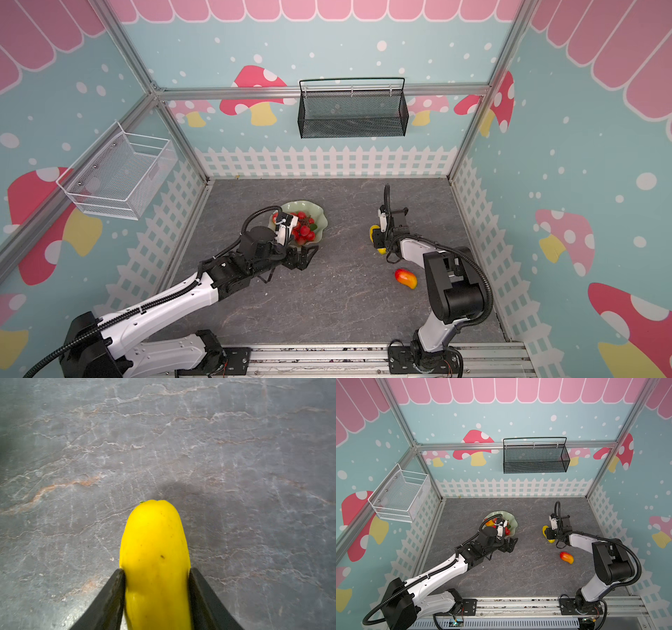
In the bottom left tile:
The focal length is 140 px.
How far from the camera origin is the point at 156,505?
0.332 feet

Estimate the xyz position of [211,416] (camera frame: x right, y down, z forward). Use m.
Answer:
(0.047, -0.090, 0.156)

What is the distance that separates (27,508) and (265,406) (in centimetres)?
28.3

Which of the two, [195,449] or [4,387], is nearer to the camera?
[195,449]

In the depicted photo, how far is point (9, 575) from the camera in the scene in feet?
0.453

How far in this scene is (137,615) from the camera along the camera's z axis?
79mm

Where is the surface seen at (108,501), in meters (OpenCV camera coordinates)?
(-0.064, -0.003, 0.146)

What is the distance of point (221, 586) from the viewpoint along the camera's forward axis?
0.127 meters

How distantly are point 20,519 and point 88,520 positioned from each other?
8.4 cm

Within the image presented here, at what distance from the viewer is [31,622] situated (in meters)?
0.129

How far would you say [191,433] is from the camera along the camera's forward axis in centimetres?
15.4

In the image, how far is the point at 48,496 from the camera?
0.151 metres

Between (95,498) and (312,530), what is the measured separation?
20.4cm

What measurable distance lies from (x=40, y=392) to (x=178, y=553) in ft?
0.889

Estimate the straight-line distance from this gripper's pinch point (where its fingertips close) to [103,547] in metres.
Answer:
0.071

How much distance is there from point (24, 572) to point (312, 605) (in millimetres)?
261

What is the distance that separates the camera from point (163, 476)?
0.147 metres

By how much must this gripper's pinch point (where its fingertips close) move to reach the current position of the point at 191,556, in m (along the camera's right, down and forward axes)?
(0.029, -0.002, 0.037)

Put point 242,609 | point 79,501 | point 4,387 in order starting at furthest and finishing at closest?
point 4,387 → point 79,501 → point 242,609

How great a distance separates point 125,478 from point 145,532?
81 mm

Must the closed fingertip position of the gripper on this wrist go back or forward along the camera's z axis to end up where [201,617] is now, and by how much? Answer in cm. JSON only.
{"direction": "back", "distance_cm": 1.9}

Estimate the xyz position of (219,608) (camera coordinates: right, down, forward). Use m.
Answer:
(0.022, 0.043, 0.066)

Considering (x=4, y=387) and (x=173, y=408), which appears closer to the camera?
(x=173, y=408)

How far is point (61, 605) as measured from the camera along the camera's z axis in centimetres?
13.1

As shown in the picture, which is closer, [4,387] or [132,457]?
[132,457]

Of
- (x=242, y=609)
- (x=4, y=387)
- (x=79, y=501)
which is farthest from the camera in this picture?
(x=4, y=387)

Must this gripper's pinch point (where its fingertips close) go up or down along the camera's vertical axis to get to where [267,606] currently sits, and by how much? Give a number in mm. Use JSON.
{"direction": "down", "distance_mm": 30}
